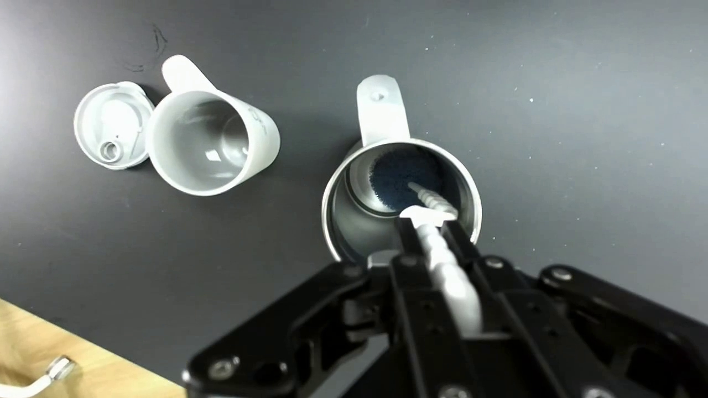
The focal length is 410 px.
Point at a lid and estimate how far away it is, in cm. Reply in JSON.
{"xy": [114, 111], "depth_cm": 43.3}
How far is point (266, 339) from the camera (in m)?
0.092
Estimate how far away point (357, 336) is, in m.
0.122
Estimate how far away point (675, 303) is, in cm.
45.8
